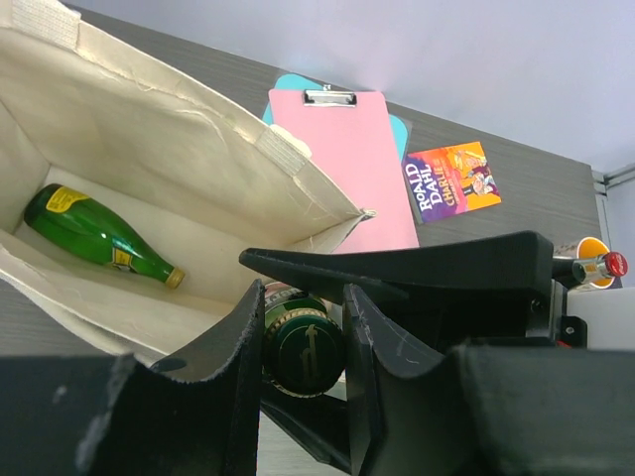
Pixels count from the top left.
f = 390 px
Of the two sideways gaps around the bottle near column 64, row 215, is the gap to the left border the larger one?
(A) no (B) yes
A
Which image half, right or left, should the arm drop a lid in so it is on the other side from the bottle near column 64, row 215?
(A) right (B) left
A
